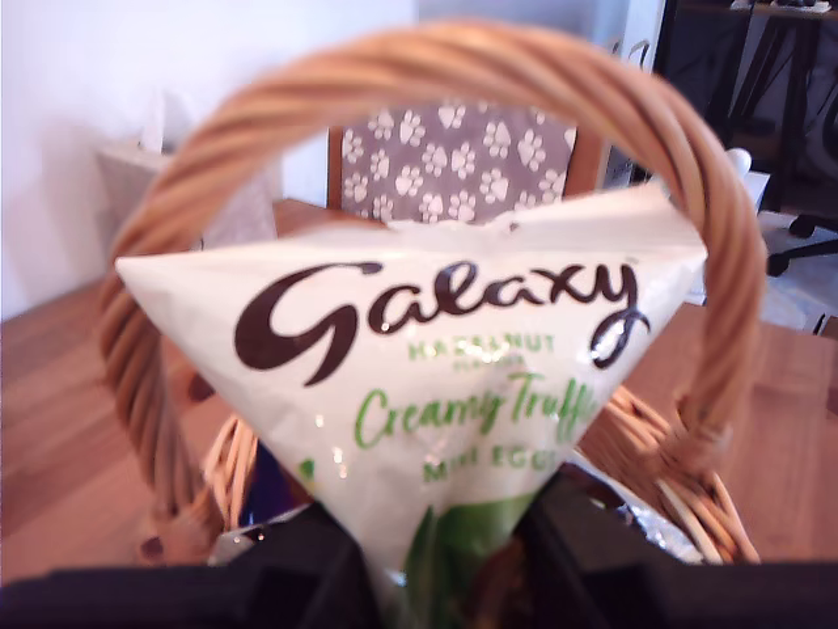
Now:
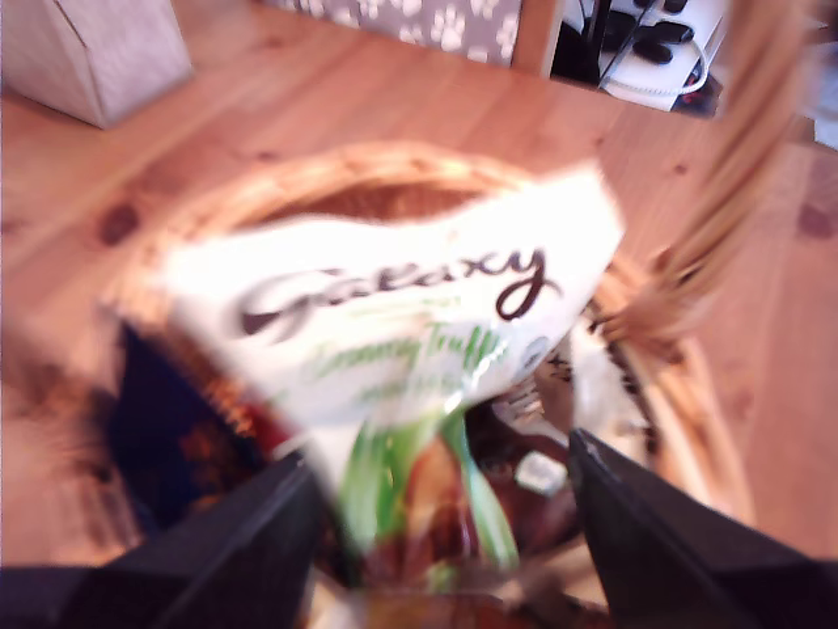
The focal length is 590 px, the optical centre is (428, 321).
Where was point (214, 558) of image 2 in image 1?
on the gripper
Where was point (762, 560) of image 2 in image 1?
on the gripper
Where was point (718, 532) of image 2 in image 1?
on the gripper
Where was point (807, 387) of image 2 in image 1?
out of view
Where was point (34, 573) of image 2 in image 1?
on the gripper
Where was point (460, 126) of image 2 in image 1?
hidden
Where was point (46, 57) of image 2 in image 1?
[136, 172]
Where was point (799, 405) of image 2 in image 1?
out of view
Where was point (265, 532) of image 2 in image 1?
on the gripper
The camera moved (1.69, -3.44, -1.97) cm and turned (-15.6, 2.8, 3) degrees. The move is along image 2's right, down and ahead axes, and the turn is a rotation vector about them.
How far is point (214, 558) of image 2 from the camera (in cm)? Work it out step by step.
In image 1: it moves with the camera, so can't triangulate
Depth by eye: about 8.2 cm
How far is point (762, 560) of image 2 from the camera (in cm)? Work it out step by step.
In image 1: it moves with the camera, so can't triangulate
Depth by eye: about 7.7 cm
